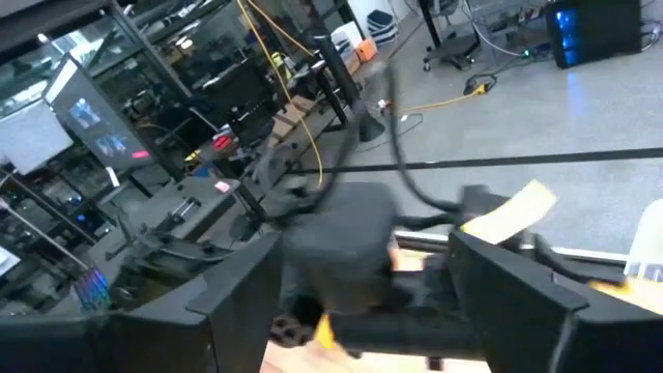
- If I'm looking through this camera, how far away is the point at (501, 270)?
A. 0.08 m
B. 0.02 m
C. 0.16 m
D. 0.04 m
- A
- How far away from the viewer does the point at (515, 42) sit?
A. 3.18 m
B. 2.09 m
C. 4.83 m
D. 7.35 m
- A
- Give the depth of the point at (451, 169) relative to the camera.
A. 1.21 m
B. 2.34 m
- B
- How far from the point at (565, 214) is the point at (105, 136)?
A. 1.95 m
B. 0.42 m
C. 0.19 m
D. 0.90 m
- A
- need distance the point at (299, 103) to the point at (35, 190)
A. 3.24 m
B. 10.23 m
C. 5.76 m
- A
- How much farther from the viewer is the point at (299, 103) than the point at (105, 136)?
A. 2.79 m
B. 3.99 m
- B
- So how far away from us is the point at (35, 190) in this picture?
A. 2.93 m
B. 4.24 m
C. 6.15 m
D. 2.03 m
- A
